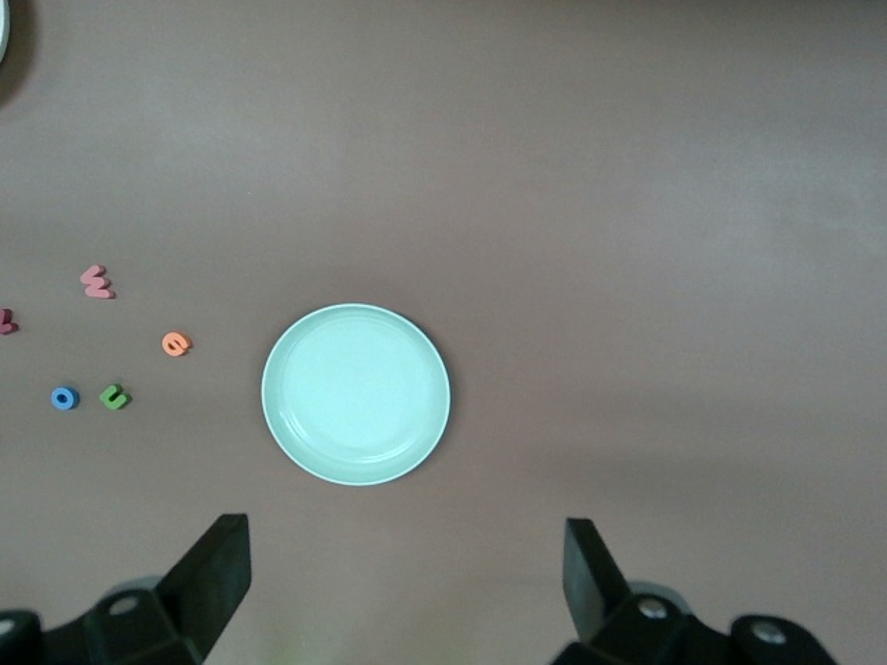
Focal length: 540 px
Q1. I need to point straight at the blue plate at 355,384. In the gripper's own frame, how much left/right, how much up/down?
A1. left: 0.084 m and down: 0.043 m

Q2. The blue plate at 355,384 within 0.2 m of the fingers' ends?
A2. no

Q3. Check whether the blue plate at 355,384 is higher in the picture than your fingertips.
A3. yes

